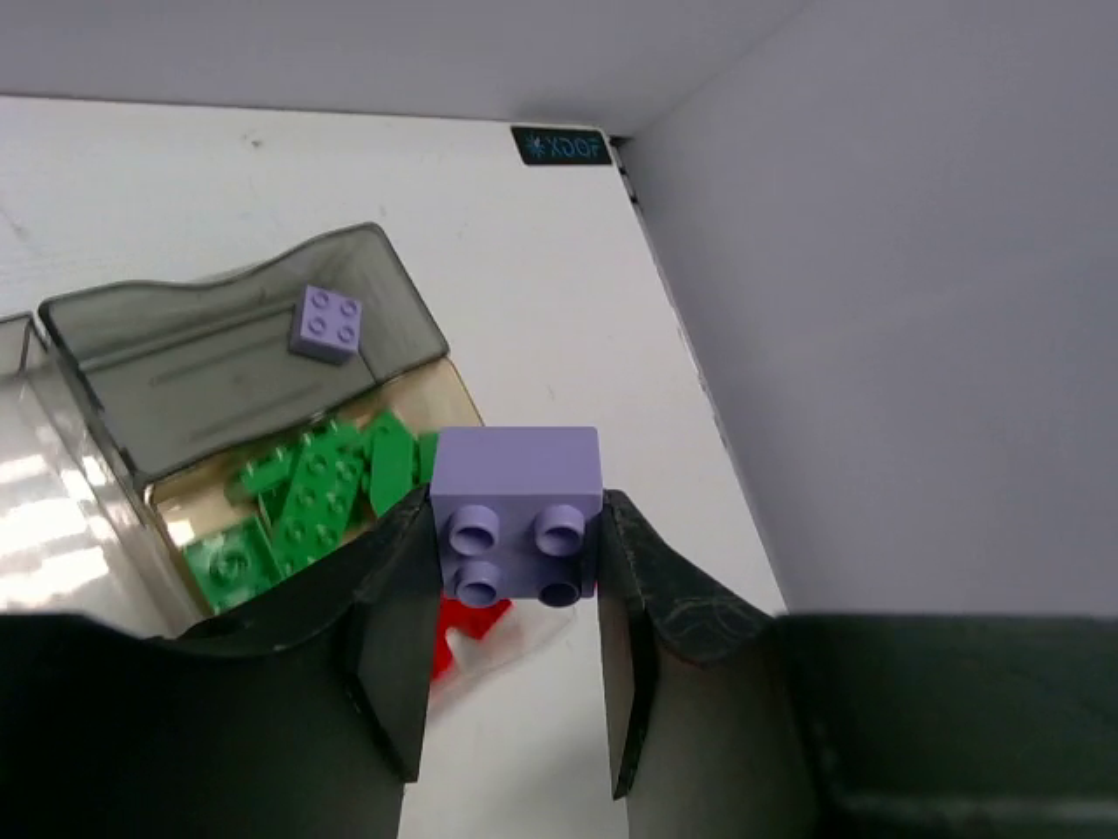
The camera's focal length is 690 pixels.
<question>If the green lego at (x=231, y=563) and the lilac lego at (x=514, y=490) swapped places, would the green lego at (x=231, y=563) end up closer to the camera than it is now?</question>
<answer>Yes</answer>
<question>If a visual-servo error is the green lego at (x=231, y=563)'s pixel position minus the lilac lego at (x=514, y=490)'s, does the x part of that error point left or right?</question>
<answer>Left</answer>
<question>In a swap of the lilac lego at (x=514, y=490) and the green lego at (x=231, y=563), is the lilac lego at (x=514, y=490)'s trip across the image toward the right or left?</question>
<answer>Left</answer>
<question>With one ping from a sonar on the camera, would it pick up the echo off the green lego at (x=231, y=563) after the one off the lilac lego at (x=514, y=490)?</question>
<answer>Yes</answer>
